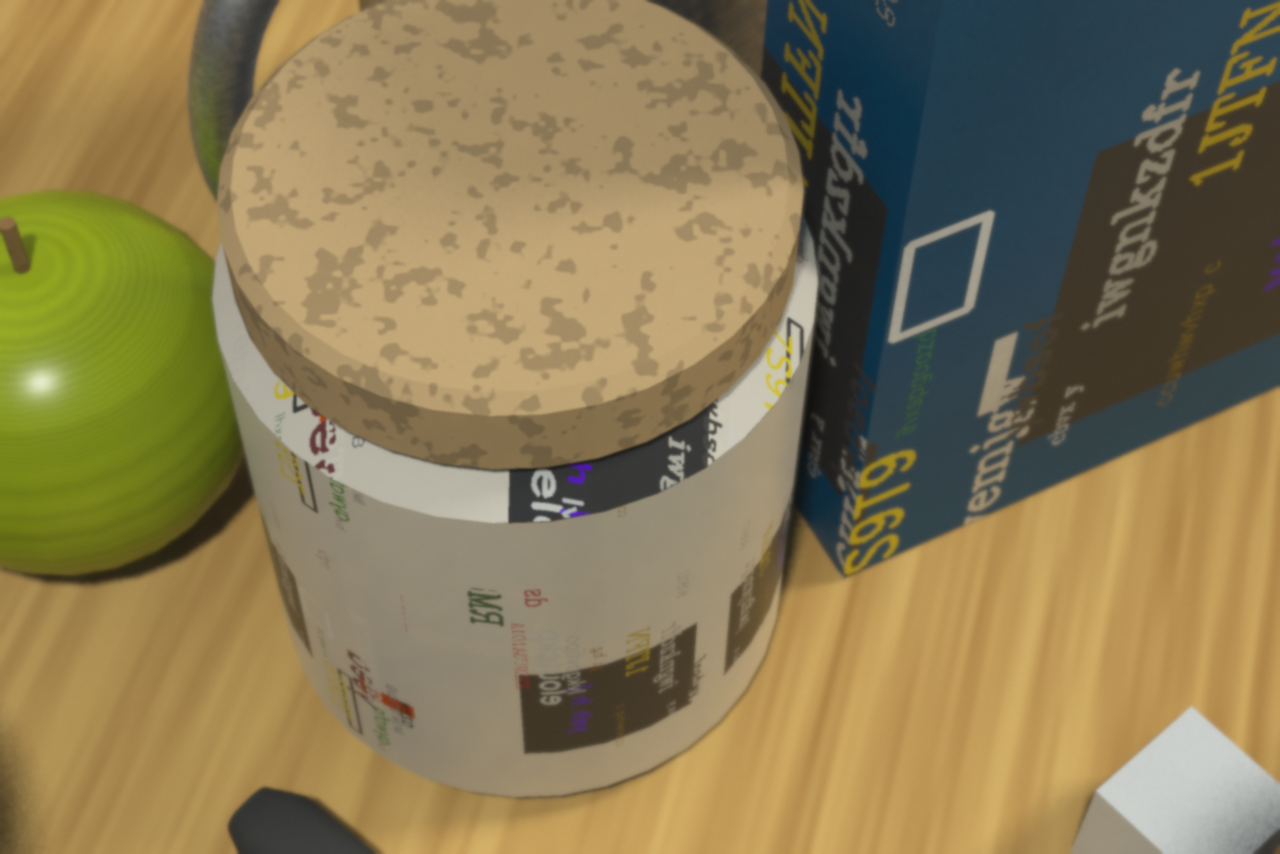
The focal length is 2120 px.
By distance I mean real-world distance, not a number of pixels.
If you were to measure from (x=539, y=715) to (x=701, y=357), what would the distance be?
0.239 ft

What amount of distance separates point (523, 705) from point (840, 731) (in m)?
0.062

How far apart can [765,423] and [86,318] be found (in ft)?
0.352

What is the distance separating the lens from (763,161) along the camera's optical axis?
10.63 inches

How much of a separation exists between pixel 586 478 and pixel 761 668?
9.3 cm

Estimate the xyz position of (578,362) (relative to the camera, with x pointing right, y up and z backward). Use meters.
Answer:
(-0.007, 0.008, -0.251)

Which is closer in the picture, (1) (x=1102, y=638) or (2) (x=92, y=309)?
(2) (x=92, y=309)

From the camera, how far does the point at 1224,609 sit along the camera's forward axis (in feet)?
1.155

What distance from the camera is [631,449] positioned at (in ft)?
0.862

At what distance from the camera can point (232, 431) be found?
0.333 metres

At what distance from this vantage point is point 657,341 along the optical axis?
9.96 inches

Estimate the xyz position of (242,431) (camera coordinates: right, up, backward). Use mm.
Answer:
(-54, -1, -290)

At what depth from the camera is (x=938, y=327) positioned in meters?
0.305

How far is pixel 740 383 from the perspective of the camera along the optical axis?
0.270 meters

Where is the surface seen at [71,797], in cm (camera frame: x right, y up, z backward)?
(-8.8, -5.8, -33.0)

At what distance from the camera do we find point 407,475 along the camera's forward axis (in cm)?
26.2

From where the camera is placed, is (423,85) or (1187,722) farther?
(1187,722)

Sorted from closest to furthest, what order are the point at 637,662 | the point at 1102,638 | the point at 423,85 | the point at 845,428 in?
the point at 423,85 < the point at 637,662 < the point at 845,428 < the point at 1102,638

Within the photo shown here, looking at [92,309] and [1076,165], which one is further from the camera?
[92,309]

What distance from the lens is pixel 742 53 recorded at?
0.337m

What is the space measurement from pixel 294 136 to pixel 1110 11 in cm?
10.4

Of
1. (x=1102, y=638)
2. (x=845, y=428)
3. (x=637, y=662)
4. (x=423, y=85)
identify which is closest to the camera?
(x=423, y=85)

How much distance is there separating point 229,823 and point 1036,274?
144mm
